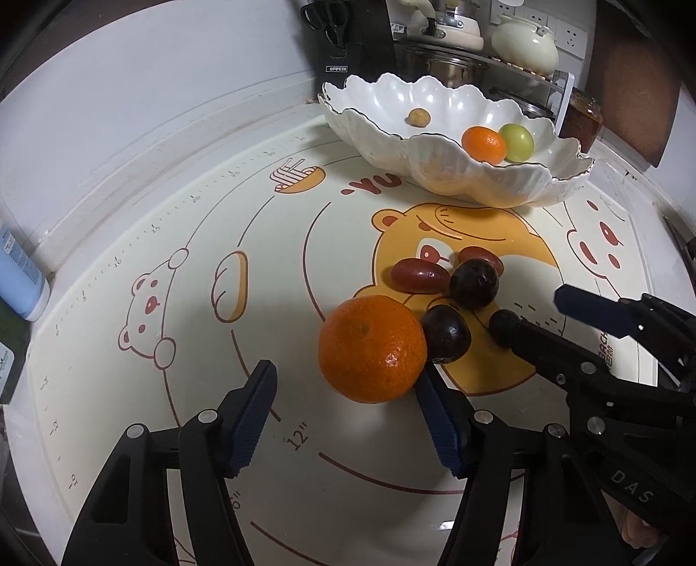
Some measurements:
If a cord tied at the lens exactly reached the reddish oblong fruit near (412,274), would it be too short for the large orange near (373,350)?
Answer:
no
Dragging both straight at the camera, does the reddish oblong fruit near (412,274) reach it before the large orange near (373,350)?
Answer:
no
